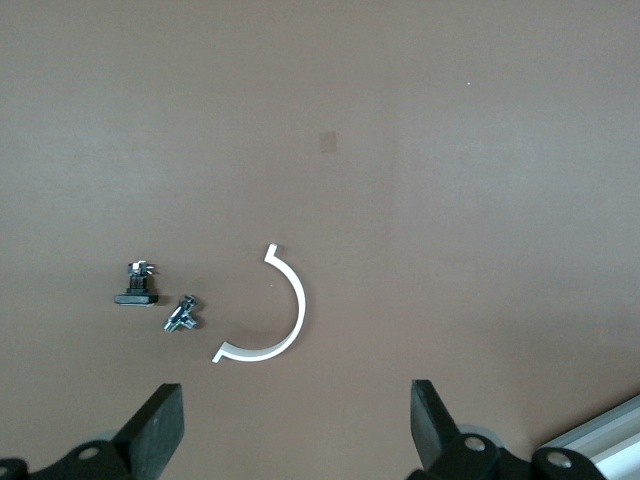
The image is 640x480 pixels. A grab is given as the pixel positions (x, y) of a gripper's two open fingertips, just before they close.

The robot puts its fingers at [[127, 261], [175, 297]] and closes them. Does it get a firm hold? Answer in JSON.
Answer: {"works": false, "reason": "slips"}

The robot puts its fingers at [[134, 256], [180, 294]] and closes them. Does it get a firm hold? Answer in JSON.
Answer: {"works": false, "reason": "slips"}

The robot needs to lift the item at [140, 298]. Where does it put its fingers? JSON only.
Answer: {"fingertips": [[113, 291], [165, 293]]}

